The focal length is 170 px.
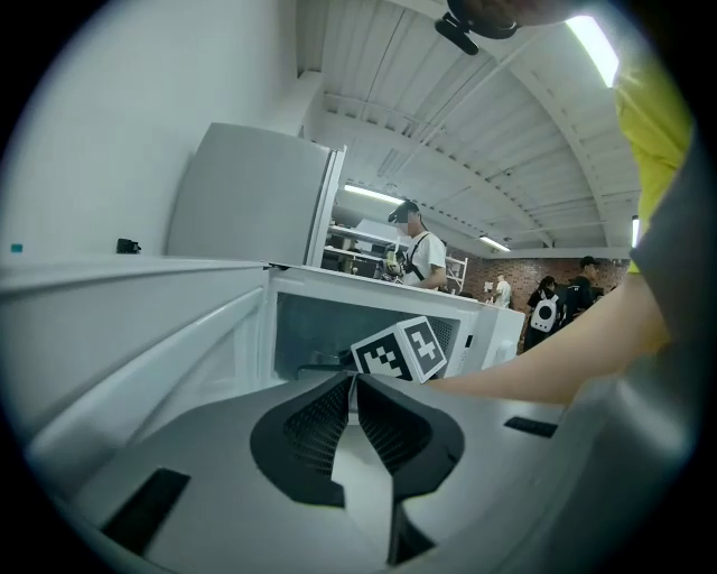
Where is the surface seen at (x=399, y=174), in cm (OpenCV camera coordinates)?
(72.3, -201.9, 261.6)

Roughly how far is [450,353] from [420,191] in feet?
11.769

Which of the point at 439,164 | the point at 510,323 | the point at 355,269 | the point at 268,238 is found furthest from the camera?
the point at 355,269

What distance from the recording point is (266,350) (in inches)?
7.89

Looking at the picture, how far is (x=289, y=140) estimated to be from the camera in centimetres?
47.8

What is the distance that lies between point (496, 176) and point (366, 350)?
3.211m

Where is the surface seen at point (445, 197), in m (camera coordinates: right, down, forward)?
(1.754, -1.833, 2.962)

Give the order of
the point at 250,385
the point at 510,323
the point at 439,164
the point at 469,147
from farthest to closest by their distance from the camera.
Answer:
the point at 439,164, the point at 469,147, the point at 510,323, the point at 250,385

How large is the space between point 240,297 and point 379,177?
11.459 ft

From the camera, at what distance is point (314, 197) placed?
54.4cm

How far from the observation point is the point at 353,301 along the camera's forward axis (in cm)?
21.6

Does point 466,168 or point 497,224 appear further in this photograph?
point 497,224

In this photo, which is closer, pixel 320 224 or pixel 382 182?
pixel 320 224

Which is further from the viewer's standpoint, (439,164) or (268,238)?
(439,164)

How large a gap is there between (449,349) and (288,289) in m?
0.270

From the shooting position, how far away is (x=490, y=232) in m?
3.769

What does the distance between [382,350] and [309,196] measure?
0.569m

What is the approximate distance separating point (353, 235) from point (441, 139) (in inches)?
91.45

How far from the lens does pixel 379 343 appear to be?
0.171 meters

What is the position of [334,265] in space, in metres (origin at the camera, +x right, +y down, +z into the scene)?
(-0.423, -0.411, 2.941)

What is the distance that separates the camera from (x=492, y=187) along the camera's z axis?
2.120 m

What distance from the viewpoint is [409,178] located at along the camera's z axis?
8.775 feet

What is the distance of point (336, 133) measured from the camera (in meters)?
1.886
